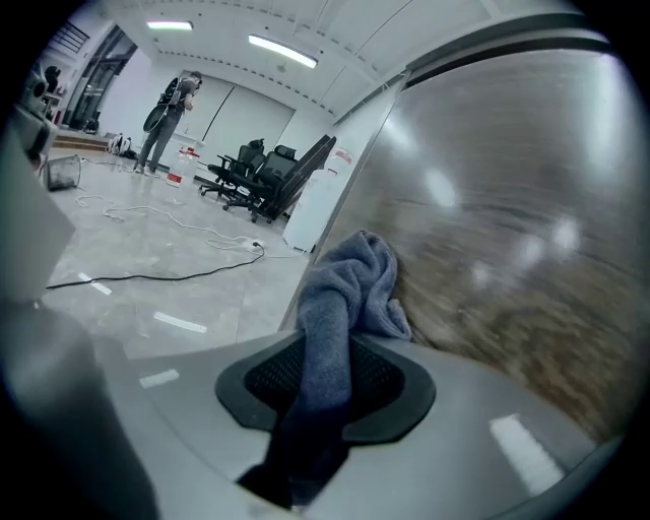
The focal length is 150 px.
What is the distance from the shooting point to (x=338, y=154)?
1.304 m

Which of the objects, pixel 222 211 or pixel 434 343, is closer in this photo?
pixel 434 343

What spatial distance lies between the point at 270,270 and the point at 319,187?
897 millimetres

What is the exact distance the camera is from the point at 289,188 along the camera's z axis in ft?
7.169

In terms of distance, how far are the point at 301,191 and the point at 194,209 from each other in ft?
5.173

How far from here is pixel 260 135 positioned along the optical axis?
2.625 meters

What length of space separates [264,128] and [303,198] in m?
2.756

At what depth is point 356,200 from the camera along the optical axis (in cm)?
15.8

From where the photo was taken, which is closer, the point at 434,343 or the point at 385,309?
the point at 434,343

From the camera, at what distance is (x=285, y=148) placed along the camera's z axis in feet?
6.031

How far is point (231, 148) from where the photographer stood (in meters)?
2.539

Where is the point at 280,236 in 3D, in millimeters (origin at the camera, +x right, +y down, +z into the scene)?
(-557, -237, 1667)

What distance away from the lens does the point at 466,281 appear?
5.6cm

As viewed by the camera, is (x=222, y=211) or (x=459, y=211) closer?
(x=459, y=211)

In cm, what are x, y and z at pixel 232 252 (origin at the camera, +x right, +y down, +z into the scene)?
(-57.7, -2.7, 80.6)

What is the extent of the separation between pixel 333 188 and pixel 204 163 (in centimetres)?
330.4

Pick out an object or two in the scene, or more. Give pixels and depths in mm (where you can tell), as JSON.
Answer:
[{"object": "cloth", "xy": [340, 296], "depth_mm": 96}, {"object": "locker door", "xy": [508, 235]}, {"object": "person", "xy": [168, 117]}]

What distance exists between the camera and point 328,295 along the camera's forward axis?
97mm
